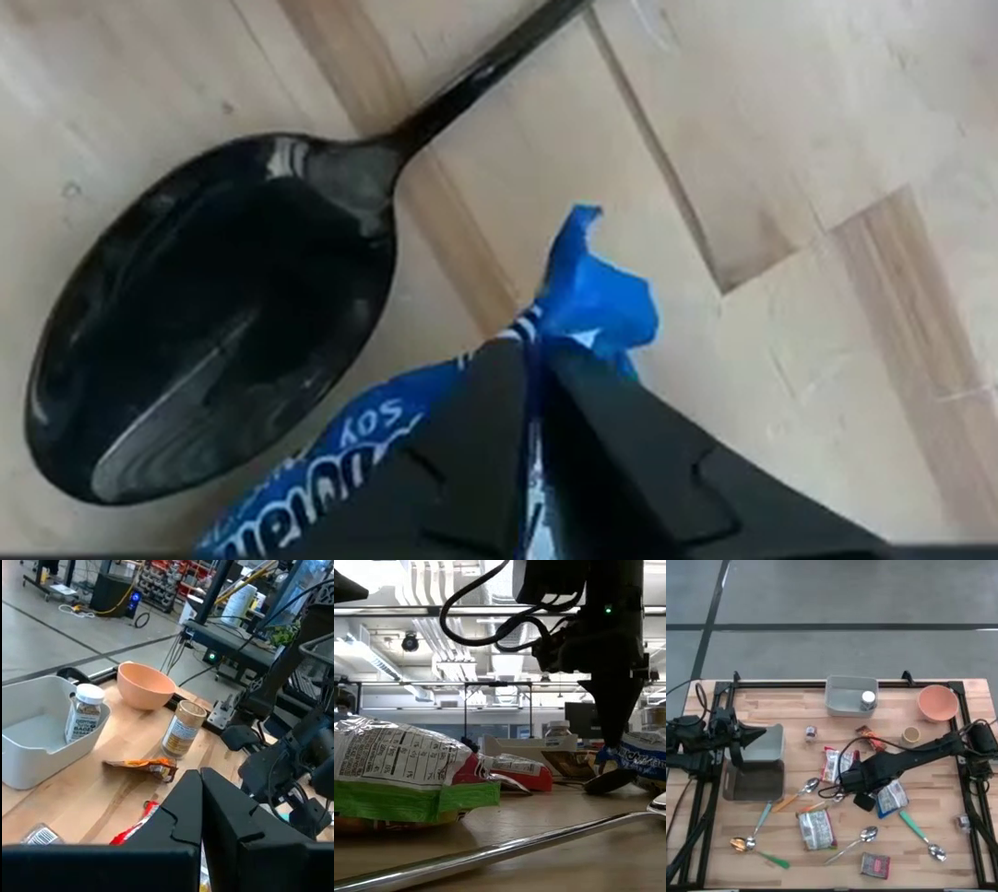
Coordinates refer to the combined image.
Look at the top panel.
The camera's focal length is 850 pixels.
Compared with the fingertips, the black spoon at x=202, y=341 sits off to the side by 5 centimeters left.
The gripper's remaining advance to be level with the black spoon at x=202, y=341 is 3 centimeters.
